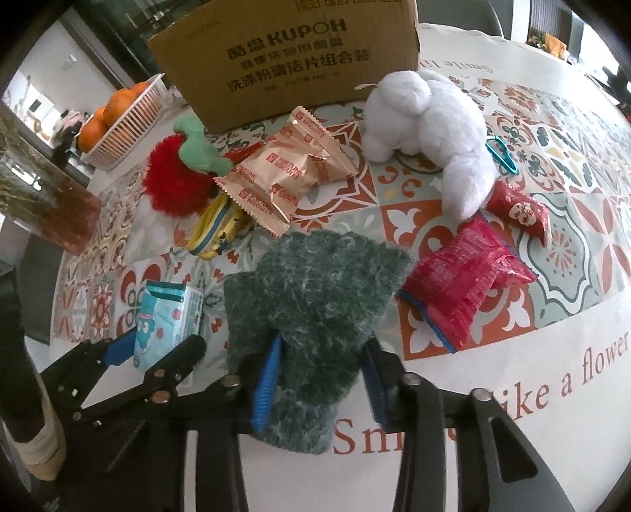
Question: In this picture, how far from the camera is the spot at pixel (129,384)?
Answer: 164mm from the camera.

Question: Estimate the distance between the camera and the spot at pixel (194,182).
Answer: Roughly 172mm from the viewpoint.

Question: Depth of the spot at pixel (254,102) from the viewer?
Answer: Its depth is about 198mm.

